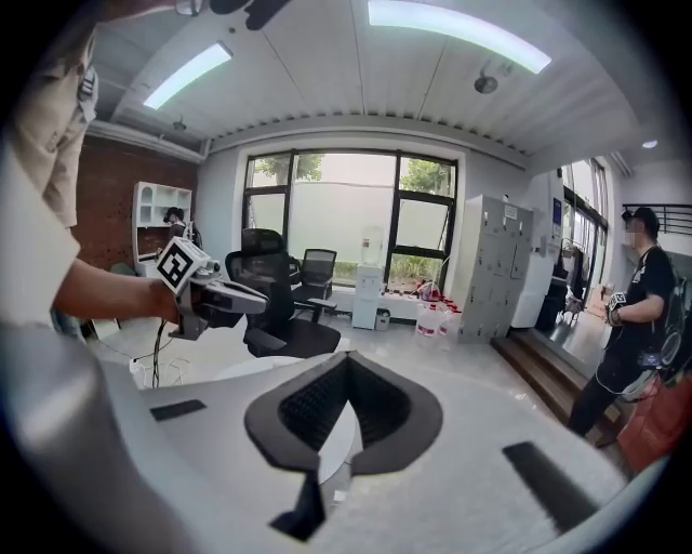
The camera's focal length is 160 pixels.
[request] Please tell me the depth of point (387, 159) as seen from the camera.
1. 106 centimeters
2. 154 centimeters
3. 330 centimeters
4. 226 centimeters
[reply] 4.
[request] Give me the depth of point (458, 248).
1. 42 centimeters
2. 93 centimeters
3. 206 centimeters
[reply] 3.
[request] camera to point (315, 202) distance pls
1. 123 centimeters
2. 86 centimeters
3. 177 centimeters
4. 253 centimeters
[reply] 4.
